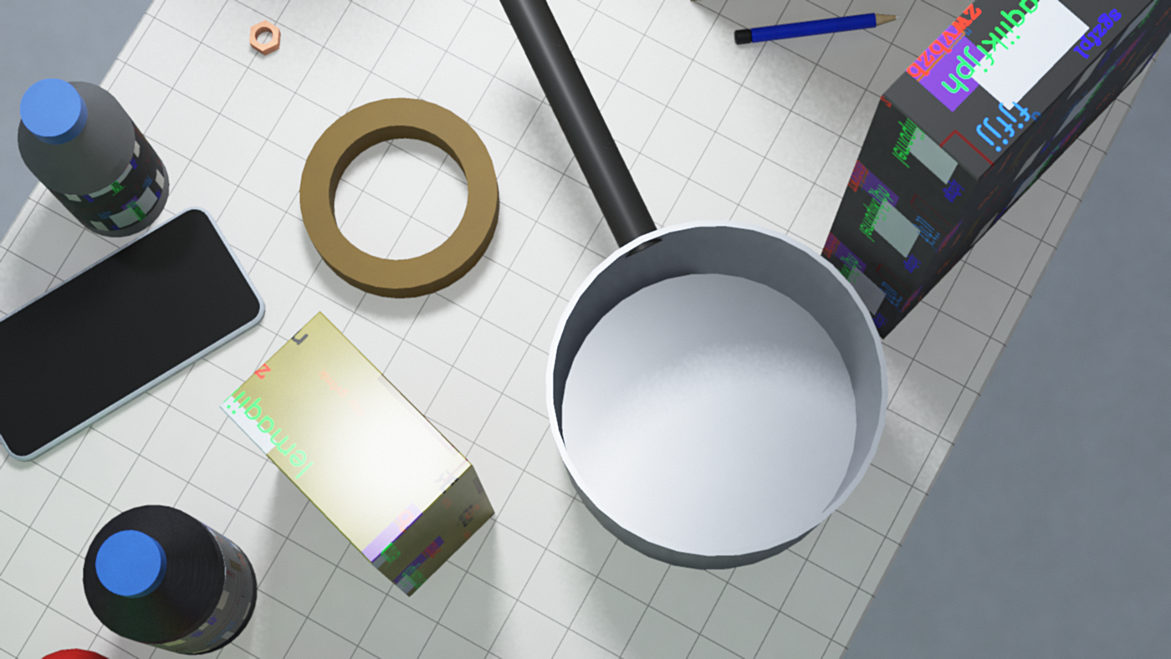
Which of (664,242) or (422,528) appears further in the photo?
(664,242)

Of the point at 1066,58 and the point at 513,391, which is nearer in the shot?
the point at 1066,58

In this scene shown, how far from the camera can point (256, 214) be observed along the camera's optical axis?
1.146 m

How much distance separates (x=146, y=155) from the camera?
1.095 metres

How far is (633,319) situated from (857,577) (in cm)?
18.4

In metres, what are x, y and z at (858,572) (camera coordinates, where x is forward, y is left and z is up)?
(1.099, -0.145, -0.129)

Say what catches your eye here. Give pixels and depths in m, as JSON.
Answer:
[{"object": "bottle", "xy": [169, 581], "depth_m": 0.970}, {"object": "phone", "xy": [120, 330], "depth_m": 1.125}]

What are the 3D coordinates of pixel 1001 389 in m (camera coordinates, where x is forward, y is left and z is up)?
(2.013, -0.406, -0.058)

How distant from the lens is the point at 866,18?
115.6 centimetres

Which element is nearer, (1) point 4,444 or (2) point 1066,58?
(2) point 1066,58

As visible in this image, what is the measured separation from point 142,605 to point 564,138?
0.358 meters

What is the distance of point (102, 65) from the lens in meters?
2.099

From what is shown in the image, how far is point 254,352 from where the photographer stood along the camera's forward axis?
112.9cm

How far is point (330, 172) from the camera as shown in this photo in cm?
112.6

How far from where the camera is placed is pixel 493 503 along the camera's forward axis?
3.641ft

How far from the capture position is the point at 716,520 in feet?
3.614

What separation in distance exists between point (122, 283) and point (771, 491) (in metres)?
0.371

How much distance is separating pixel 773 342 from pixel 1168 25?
263 millimetres
